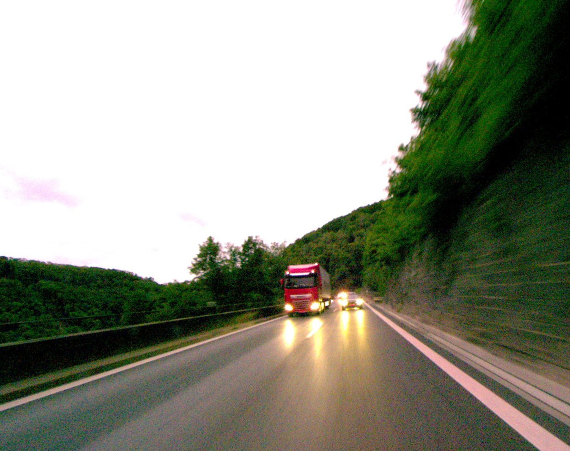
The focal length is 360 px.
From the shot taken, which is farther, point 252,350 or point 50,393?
point 252,350

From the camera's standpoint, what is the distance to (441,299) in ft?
39.8

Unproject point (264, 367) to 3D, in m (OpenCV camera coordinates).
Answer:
(-0.45, 3.28, 8.08)

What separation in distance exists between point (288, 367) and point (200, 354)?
157 inches

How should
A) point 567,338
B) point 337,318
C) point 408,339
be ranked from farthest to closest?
point 337,318, point 408,339, point 567,338

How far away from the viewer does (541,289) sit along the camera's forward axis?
548 cm

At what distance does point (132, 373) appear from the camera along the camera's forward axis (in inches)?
337

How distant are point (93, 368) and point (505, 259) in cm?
999

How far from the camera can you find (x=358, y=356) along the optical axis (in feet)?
28.0

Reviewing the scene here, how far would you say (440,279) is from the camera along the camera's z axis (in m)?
13.1

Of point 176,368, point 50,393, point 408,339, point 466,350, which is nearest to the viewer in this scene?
point 50,393

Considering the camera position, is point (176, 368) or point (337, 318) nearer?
point (176, 368)

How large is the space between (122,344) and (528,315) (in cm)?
1003

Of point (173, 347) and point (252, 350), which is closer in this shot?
point (252, 350)

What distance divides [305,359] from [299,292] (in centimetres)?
1697

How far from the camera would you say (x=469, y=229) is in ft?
35.5

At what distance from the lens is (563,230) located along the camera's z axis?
5337 mm

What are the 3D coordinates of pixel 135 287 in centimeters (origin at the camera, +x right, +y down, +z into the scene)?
(-3127, 1392, 8244)

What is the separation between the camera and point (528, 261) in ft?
20.8

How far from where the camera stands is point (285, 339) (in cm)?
1314

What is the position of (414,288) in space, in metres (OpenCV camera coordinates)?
(7.13, 3.37, 18.45)

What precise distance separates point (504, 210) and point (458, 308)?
3226 millimetres

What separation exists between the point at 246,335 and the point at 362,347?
276 inches
